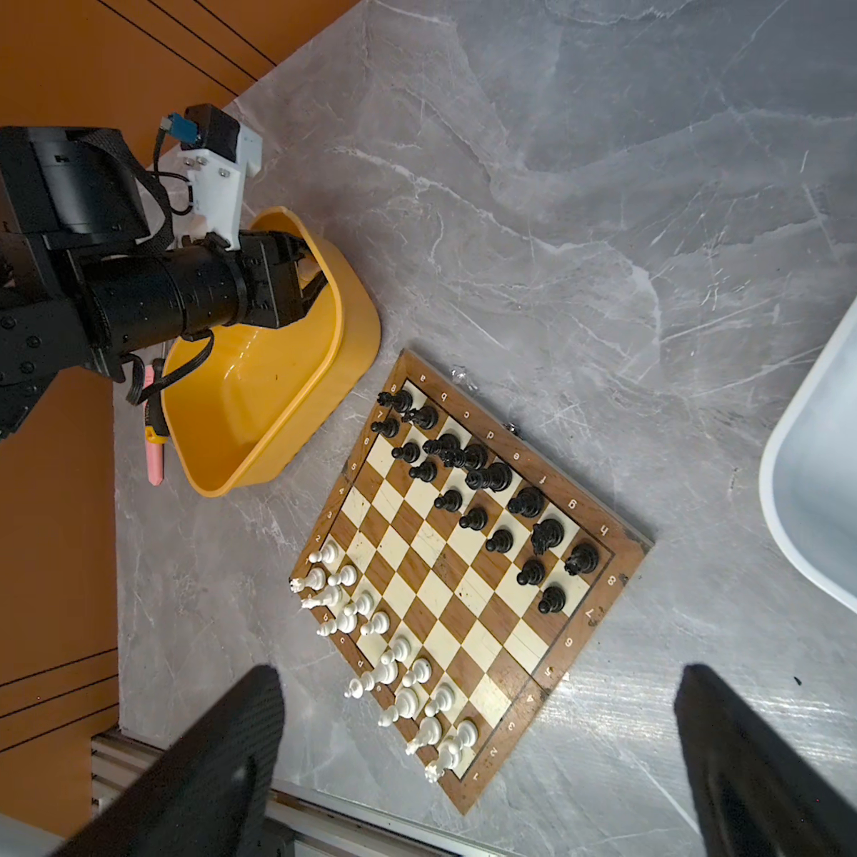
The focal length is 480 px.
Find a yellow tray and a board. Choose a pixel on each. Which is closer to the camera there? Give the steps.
Yellow tray: at (253, 403), depth ≈ 51.3 cm
Board: at (500, 650), depth ≈ 34.5 cm
Comparison: 34.5 < 51.3
Closer to the camera: board
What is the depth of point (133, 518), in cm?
64.3
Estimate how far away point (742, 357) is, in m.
0.291
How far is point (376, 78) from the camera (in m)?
0.456
